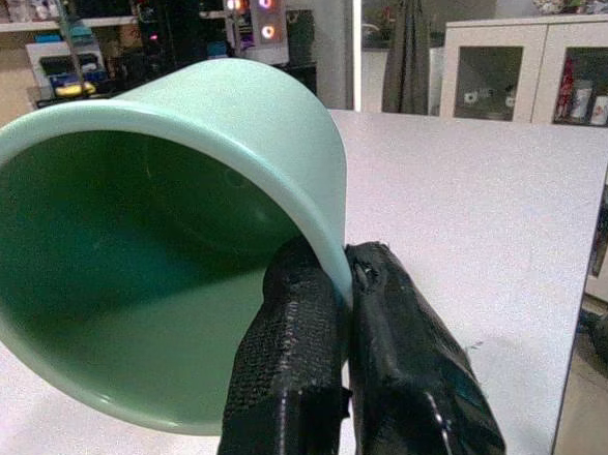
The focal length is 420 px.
### Compute the depth of the pale green cup seen at x=165, y=232 in camera coordinates. No need to be exact.
Approx. 14 centimetres

### What's the camera's distance to the surface at x=547, y=320? No need to be exact.
Approx. 32 centimetres

